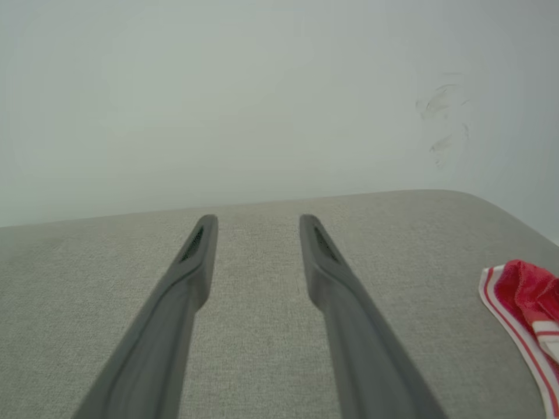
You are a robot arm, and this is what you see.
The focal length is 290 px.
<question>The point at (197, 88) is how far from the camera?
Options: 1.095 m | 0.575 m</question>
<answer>0.575 m</answer>
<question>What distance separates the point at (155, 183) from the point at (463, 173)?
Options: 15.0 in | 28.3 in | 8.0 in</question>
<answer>28.3 in</answer>
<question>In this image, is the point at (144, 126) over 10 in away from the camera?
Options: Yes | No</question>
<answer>Yes</answer>
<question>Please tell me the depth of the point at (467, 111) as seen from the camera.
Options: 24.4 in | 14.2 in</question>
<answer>24.4 in</answer>
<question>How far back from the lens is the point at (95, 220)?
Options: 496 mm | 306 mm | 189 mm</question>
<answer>496 mm</answer>
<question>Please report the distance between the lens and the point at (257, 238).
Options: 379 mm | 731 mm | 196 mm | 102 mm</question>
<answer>379 mm</answer>
